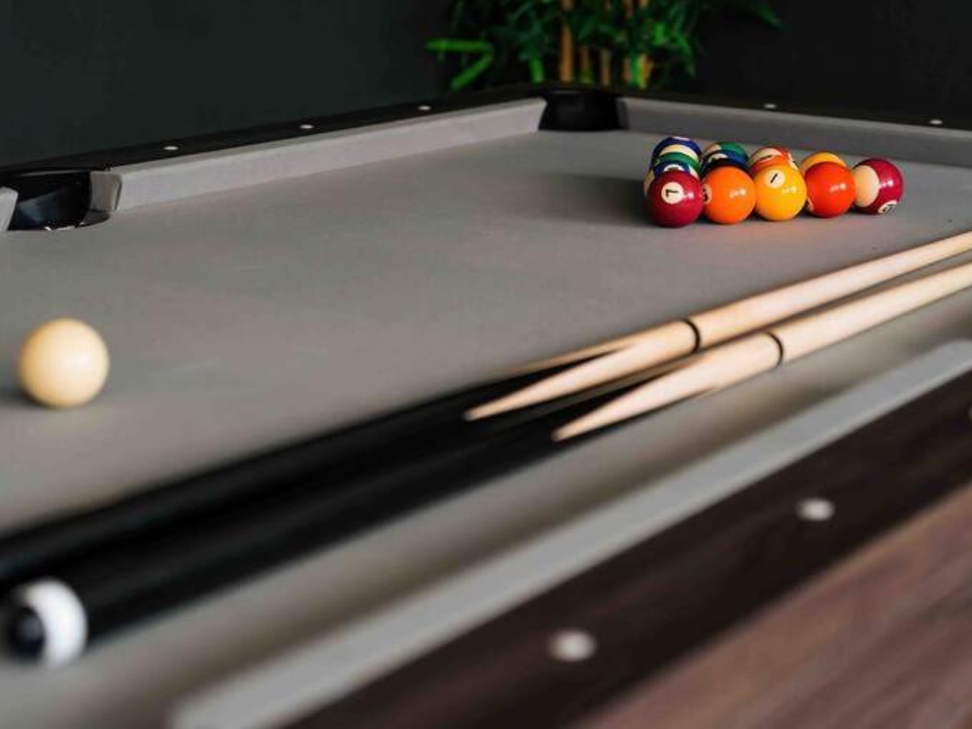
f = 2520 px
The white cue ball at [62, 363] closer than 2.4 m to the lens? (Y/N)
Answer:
Y
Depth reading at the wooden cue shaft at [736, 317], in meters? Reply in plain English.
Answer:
The depth is 1.90 m.
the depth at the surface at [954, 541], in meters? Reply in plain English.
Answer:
Looks like 1.55 m.
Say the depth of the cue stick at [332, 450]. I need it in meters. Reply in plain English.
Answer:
Somewhere near 1.59 m.
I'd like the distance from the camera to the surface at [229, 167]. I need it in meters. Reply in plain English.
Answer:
The surface at [229, 167] sits about 2.47 m away.
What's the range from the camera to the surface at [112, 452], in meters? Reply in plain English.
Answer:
About 1.66 m from the camera.
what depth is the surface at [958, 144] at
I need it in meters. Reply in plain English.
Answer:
Roughly 2.66 m.
